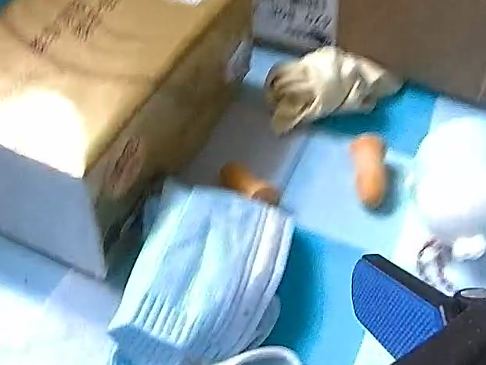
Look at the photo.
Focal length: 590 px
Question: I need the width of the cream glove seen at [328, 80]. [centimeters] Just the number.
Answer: 3.0

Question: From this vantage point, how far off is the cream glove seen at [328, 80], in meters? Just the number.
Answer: 0.253

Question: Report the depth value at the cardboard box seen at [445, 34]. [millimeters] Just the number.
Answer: 253

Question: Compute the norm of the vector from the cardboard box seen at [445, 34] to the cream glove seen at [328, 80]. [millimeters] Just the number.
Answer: 65

